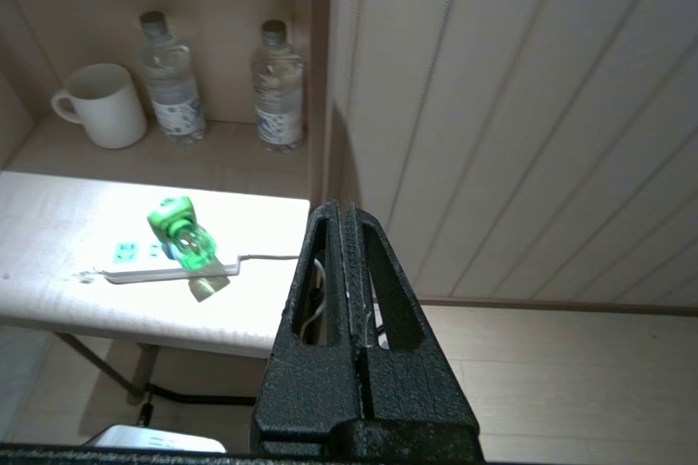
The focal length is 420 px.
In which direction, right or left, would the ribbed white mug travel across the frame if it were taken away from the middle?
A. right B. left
B
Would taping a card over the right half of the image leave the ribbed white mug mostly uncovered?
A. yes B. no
A
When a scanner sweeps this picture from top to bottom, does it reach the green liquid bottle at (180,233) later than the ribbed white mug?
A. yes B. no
A
